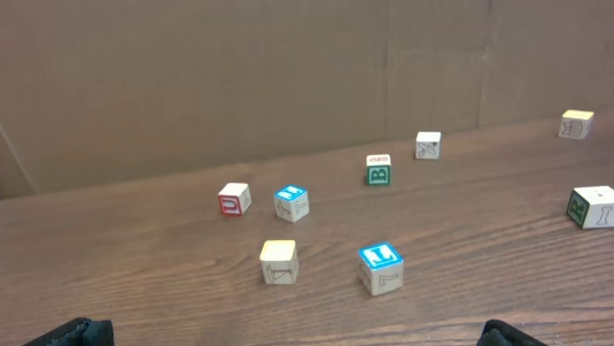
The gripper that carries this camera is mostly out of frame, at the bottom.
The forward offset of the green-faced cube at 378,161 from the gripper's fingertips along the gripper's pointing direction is 38.0 cm.
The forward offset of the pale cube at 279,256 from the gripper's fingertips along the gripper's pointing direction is 21.3 cm.
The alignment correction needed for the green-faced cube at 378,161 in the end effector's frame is 12.5 cm right and 8.3 cm down.
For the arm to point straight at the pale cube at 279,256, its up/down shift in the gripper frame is 11.6 cm down.
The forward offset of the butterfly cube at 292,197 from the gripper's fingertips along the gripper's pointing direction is 31.9 cm.
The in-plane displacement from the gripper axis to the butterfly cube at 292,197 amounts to 1.5 cm right and 10.5 cm down.
